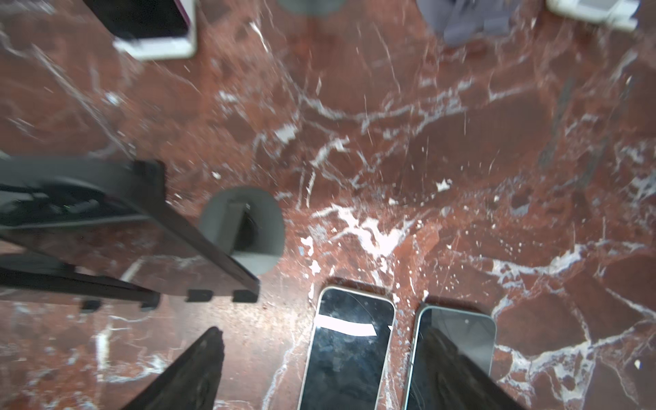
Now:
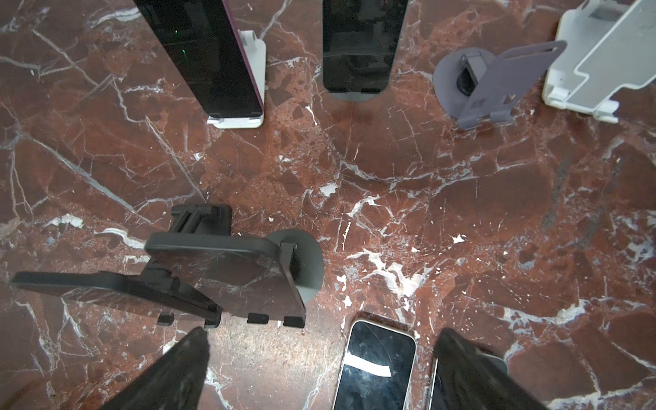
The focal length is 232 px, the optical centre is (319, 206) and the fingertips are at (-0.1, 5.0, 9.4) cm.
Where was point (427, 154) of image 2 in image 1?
[406, 82]
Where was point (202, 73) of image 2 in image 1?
out of view
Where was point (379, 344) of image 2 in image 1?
[352, 312]
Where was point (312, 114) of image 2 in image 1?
[260, 34]
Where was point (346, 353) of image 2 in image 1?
[316, 325]
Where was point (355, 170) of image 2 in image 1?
[318, 107]
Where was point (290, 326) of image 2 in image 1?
[241, 301]
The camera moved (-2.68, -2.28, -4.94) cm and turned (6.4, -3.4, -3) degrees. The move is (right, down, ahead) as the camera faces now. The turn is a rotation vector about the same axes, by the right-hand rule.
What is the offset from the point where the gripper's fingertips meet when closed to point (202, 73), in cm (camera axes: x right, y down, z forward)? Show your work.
Match in image 1: out of view, so can't triangulate
Depth by eye ~ 22.9 cm
Right of the camera ~ -11.5 cm
Down from the camera ~ -12.3 cm
Offset = (right, down, depth) - fingertips = (-11.5, -12.3, 22.9) - (-0.1, 5.0, 9.4) = (-11.4, -17.3, 13.5) cm
If I closed now, would that point be between the fingertips? no
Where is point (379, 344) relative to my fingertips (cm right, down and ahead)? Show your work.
Match in image 1: (352, 312)
Lens distortion: small
Corrected for the turn = (352, 312) rotated by (-6.4, 3.4, 3) degrees = (362, 349)
Disparity in x = 362 - 379 = -17 px
Pixels from centre = 362 - 319 = 43 px
Depth = (focal length * move right - pixels from centre * move ahead) / disparity = (232 * (-2.68) - 43 * (-4.94)) / (-17) = (-621.76 - (-212.42)) / (-17) = -409.34 / (-17) = 24.1 cm
Right of the camera ~ 6.3 cm
Down from the camera ~ 13.5 cm
Offset = (right, down, depth) - fingertips = (6.3, 13.5, 24.1) - (-0.1, 5.0, 9.4) = (6.4, 8.5, 14.7) cm
If I closed now, would that point be between the fingertips? no
